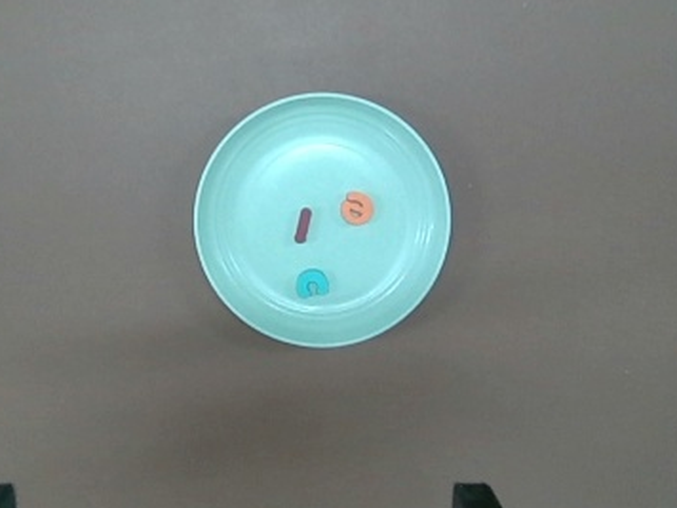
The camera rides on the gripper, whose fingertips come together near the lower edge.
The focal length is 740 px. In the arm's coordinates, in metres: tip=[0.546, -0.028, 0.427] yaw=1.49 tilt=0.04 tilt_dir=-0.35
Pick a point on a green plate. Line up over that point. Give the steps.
Green plate: pixel (240, 166)
Going straight down, the gripper lands at: (277, 230)
Offset right in the picture ~ -0.027 m
Offset up in the picture ~ 0.051 m
Picture right, in the arm's axes = (cos(yaw), sin(yaw)) = (cos(1.49), sin(1.49)) = (0.081, 0.997)
Picture up, in the arm's axes = (-sin(yaw), cos(yaw)) = (-0.997, 0.081)
Move = offset right * picture right + offset up * picture up = -0.027 * (0.081, 0.997) + 0.051 * (-0.997, 0.081) = (-0.053, -0.023) m
Target = tip + move = (0.546, -0.028) + (-0.053, -0.023) = (0.493, -0.051) m
Distance to move = sqrt((-0.053)**2 + (-0.023)**2) = 0.058 m
Already lined up (within 0.02 m)? 0.058 >= 0.02, so no
